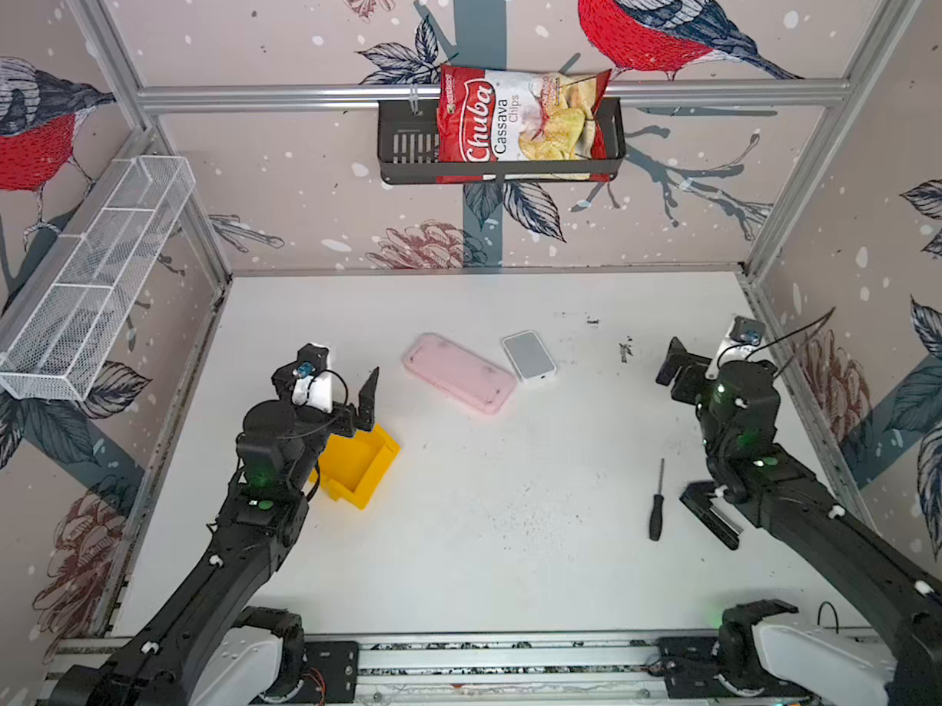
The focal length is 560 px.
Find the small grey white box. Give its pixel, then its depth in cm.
(529, 359), 106.2 cm
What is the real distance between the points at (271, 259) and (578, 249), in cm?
68.4
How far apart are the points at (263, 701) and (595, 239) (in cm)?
100.2
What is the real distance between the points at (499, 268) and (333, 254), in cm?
37.6
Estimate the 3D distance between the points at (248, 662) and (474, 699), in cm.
31.7
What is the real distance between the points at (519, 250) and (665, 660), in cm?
79.7
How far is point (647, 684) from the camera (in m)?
0.738
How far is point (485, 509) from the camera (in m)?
0.897
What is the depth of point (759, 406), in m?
0.610
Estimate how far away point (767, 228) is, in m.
1.189
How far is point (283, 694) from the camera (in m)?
0.703
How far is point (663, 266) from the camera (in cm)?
127.5
